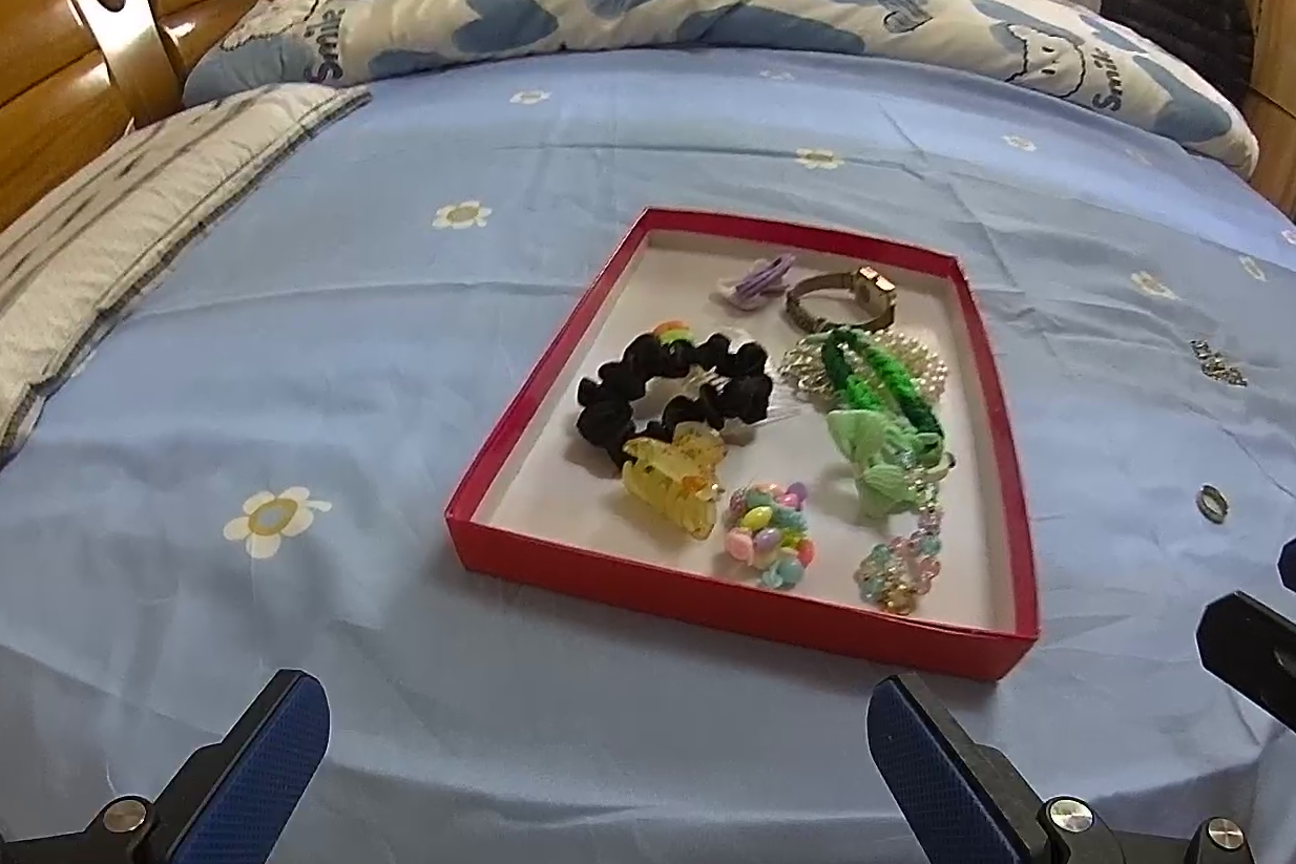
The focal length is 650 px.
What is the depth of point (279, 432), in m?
0.303
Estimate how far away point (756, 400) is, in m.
0.268
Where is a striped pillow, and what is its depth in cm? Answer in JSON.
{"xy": [117, 245], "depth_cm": 42.5}
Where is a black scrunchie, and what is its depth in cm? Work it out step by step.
Pixel: (741, 396)
Edge pixels: (579, 416), (767, 356)
Apparent span = sqrt((767 - 579)^2 + (416 - 356)^2) = 197 px
Real span: about 8.8 cm
Depth = focal length * real span / apparent span = 650 * 8.8 / 197 = 29.0 cm
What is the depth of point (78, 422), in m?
0.329
